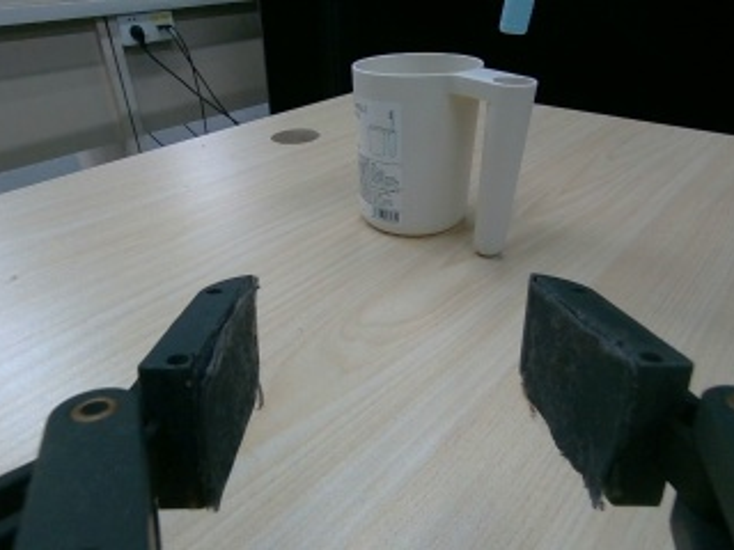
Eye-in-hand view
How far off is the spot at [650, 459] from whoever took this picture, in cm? 7.2 cm
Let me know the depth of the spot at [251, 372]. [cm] 10.0 cm
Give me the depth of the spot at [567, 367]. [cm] 8.6 cm
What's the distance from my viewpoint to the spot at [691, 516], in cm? 6.4 cm
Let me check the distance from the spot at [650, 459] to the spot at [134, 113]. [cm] 162.1 cm
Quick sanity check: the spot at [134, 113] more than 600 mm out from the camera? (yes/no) yes
